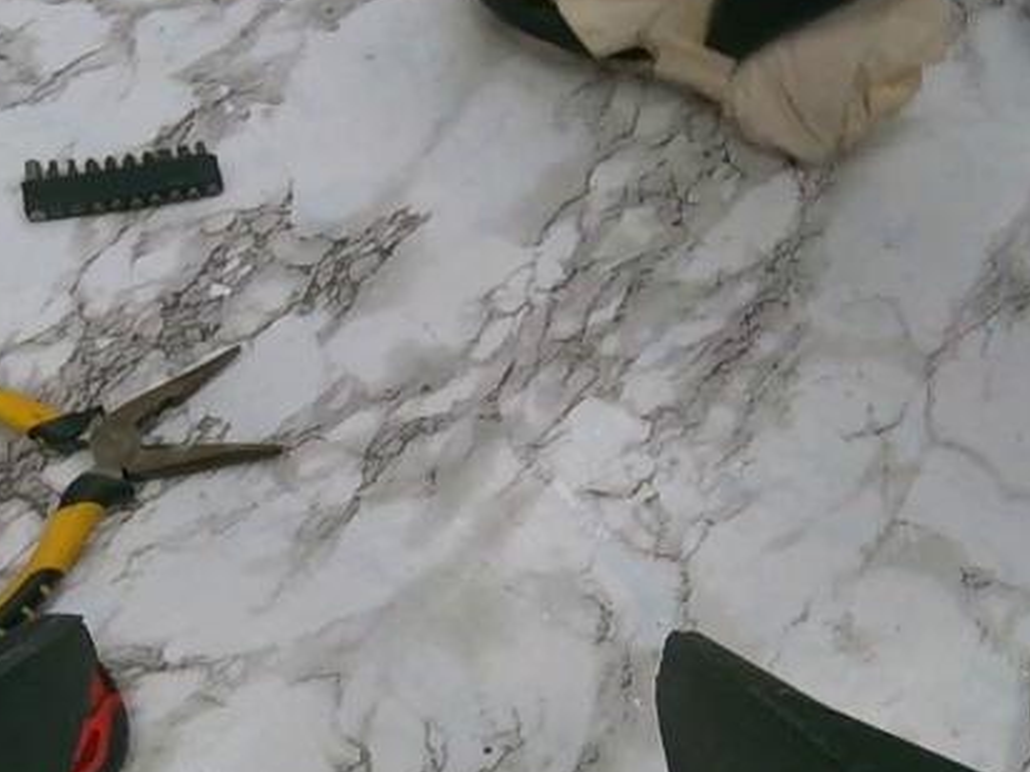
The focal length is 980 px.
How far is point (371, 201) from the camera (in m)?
0.404
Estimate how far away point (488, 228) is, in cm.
40.6
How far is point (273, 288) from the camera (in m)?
0.389
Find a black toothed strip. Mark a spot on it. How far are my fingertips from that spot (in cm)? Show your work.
Where the fingertips would meet: at (364, 657), depth ≈ 14.9 cm
Black toothed strip: at (121, 178), depth ≈ 39.0 cm
Ahead = object depth - fingertip depth = 39.0 - 14.9 = 24.1 cm
Right of the fingertips ≈ -10.8 cm
Down from the fingertips ≈ -16.1 cm
Distance = sqrt(ahead^2 + right^2 + down^2) = sqrt(24.1^2 + (-10.8)^2 + (-16.1)^2) = 30.9 cm
